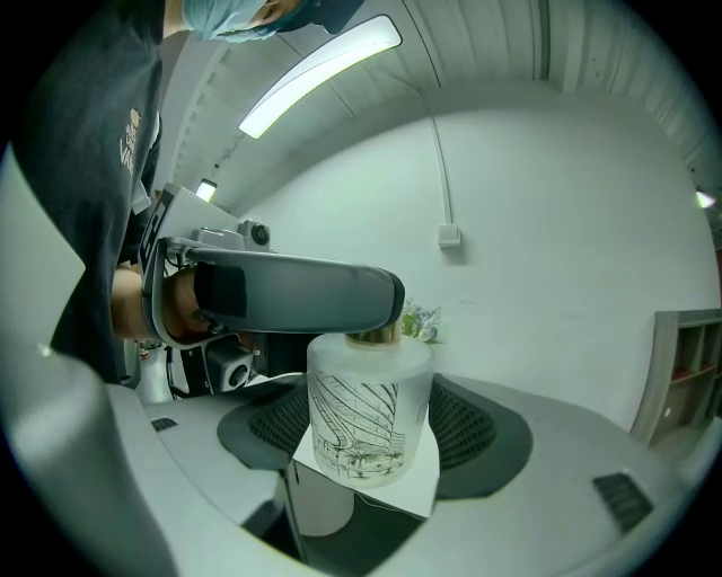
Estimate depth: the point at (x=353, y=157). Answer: Approximately 103.8 centimeters
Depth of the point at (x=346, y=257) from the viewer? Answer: Approximately 95.0 centimeters
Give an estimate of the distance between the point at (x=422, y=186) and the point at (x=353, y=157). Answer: Approximately 62.4 centimeters
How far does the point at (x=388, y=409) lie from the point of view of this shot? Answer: Approximately 6.7 centimeters
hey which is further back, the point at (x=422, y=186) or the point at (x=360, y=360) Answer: The point at (x=422, y=186)
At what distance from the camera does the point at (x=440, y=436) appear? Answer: Approximately 7.1 centimeters
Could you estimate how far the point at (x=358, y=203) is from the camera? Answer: Approximately 95.8 centimeters
